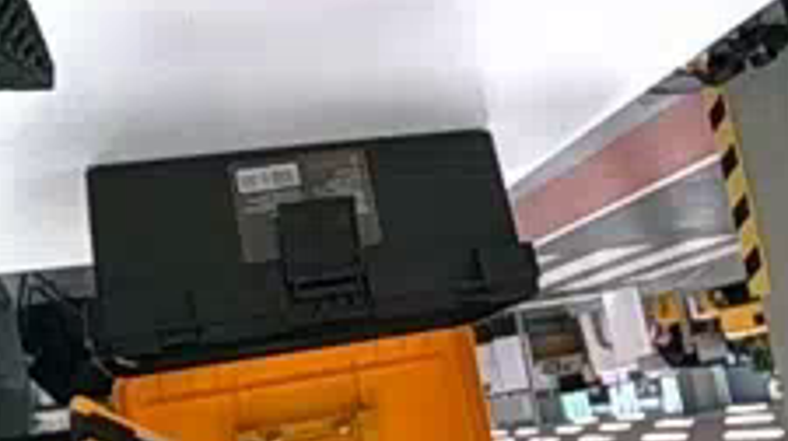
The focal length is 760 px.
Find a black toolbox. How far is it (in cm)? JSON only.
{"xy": [302, 246], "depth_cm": 57.6}
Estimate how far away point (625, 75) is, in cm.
57.6
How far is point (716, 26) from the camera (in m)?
0.515
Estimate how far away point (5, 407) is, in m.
2.375
